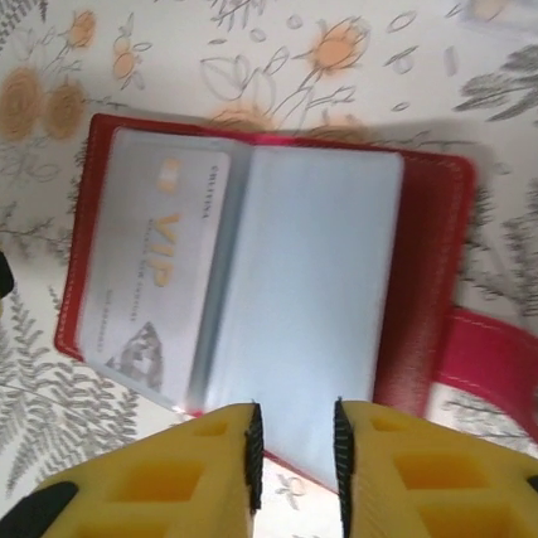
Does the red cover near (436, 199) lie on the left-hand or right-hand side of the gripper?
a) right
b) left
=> a
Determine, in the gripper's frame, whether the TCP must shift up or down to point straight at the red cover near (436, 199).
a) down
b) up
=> b
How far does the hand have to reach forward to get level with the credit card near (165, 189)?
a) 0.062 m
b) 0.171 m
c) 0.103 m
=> c
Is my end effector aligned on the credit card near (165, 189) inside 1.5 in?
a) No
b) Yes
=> a
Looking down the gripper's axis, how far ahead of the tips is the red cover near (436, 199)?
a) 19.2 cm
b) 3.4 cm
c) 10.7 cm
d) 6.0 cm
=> d
